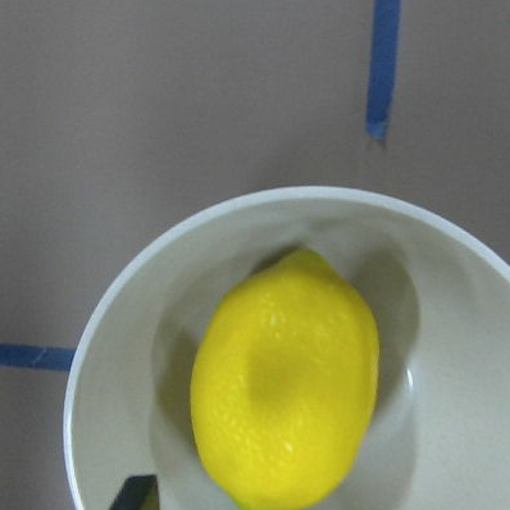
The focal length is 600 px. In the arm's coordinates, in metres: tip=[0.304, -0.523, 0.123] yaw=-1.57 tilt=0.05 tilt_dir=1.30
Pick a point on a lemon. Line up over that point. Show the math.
Lemon: pixel (285, 367)
Where the gripper would land: (333, 426)
Error right in the picture ~ -0.016 m
Error up in the picture ~ 0.021 m
Picture right, in the arm's axes = (cos(yaw), sin(yaw)) = (cos(-1.57), sin(-1.57)) = (0.001, -1.000)
Picture up, in the arm's axes = (-sin(yaw), cos(yaw)) = (1.000, 0.001)
Move = error right * picture right + error up * picture up = -0.016 * (0.001, -1.000) + 0.021 * (1.000, 0.001) = (0.021, 0.016) m
Target = tip + move = (0.304, -0.523) + (0.021, 0.016) = (0.325, -0.507) m
Length of the move = sqrt(0.021**2 + 0.016**2) = 0.026 m
Lined up to begin with (within 0.02 m)? 0.026 >= 0.02, so no
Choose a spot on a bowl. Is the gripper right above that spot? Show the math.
Bowl: pixel (482, 401)
Where the gripper would land: (333, 426)
Error right in the picture ~ 0.057 m
Error up in the picture ~ -0.001 m
Picture right, in the arm's axes = (cos(yaw), sin(yaw)) = (cos(-1.57), sin(-1.57)) = (0.001, -1.000)
Picture up, in the arm's axes = (-sin(yaw), cos(yaw)) = (1.000, 0.001)
Move = error right * picture right + error up * picture up = 0.057 * (0.001, -1.000) + (-0.001) * (1.000, 0.001) = (-0.001, -0.057) m
Target = tip + move = (0.304, -0.523) + (-0.001, -0.057) = (0.303, -0.580) m
Length of the move = sqrt((-0.001)**2 + (-0.057)**2) = 0.057 m
Lined up (within 0.02 m)? 0.057 >= 0.02, so no
